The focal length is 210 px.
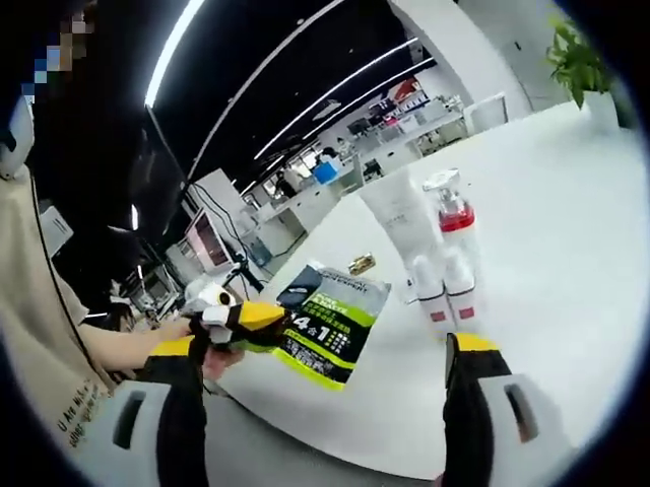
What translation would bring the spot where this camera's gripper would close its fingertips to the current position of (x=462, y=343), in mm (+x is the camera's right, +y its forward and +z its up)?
(53, -53, 9)

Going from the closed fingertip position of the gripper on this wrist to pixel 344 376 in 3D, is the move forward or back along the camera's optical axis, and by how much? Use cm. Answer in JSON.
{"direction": "forward", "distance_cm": 2.4}

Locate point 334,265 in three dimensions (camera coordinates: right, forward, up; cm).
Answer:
(3.2, 57.2, -5.9)

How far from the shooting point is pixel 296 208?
318.6cm

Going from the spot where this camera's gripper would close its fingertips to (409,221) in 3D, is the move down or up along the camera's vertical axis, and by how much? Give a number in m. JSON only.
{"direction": "up", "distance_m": 0.078}

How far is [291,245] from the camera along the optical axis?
4.05 metres

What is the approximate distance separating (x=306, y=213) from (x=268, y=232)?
109.7 cm

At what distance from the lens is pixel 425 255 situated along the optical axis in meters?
0.17

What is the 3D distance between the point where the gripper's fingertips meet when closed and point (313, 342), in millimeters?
59

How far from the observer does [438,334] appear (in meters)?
0.20

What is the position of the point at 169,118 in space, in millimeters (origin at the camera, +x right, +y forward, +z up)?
(-2009, 1893, 1645)

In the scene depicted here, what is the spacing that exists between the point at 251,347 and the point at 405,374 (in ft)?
0.59

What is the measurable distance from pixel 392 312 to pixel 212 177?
500.3cm

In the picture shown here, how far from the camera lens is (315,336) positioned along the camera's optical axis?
0.583ft

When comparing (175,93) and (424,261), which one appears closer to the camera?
(424,261)

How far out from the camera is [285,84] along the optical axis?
9.799ft

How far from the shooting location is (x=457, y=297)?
161mm

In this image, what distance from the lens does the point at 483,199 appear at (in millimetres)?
367

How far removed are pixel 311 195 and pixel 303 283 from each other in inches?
110.07

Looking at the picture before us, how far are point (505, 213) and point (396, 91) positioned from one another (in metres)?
5.49

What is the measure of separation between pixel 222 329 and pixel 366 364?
0.613 ft

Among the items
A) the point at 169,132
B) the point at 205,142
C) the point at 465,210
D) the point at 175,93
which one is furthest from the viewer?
the point at 205,142

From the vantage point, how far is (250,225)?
4.04 metres

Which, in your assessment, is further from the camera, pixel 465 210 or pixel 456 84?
pixel 456 84

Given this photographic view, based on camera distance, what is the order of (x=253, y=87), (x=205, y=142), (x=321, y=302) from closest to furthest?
(x=321, y=302) < (x=253, y=87) < (x=205, y=142)

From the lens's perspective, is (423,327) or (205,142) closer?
(423,327)

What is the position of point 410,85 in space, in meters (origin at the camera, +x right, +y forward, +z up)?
(2.174, 3.868, 3.894)
